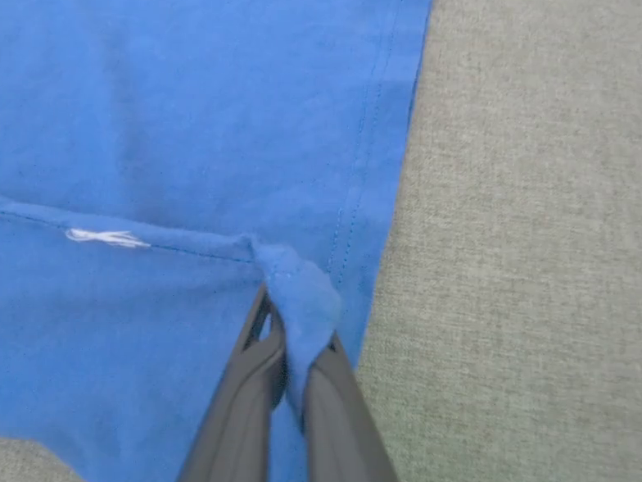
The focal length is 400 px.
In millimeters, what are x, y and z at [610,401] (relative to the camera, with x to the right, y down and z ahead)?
(93, 52, 135)

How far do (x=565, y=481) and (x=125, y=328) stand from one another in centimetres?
14.8

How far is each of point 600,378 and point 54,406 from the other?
0.588 feet

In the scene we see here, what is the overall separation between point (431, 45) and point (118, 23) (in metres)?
0.146

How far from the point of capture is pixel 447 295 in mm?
144

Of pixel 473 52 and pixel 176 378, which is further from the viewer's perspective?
pixel 473 52

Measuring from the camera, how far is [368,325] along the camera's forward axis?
140 mm

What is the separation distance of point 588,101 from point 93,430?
0.227m

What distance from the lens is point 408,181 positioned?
0.520 feet

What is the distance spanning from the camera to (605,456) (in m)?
0.131

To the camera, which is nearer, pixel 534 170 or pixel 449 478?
pixel 449 478

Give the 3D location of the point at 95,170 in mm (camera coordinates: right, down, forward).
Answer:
(-89, -28, 151)

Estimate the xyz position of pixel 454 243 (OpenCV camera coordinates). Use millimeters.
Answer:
(48, 1, 151)

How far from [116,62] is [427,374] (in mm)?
179

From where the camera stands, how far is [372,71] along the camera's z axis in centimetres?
17.3

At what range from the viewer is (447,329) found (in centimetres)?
14.1

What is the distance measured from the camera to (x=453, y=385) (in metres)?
0.135

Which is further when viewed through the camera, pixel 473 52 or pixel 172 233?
pixel 473 52

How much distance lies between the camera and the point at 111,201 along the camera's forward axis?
146 mm

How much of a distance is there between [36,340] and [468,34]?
21.9cm

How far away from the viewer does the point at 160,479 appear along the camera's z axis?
118mm
